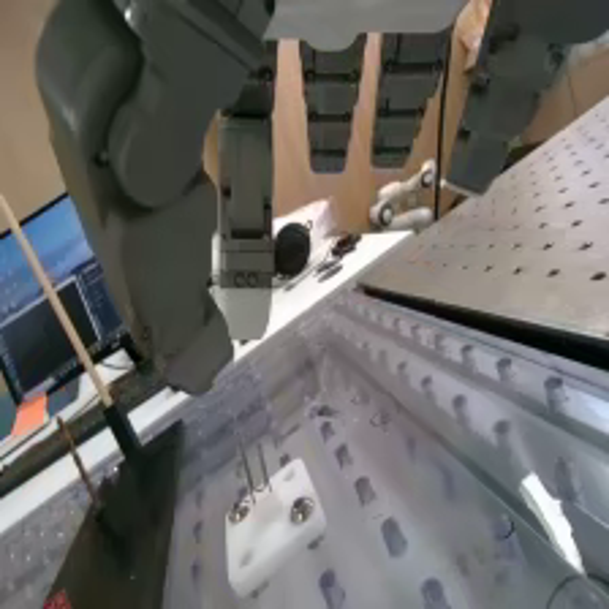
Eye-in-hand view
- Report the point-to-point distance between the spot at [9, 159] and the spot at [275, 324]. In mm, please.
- about 2467 millimetres
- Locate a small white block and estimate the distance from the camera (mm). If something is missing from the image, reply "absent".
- [267, 542], 142 millimetres
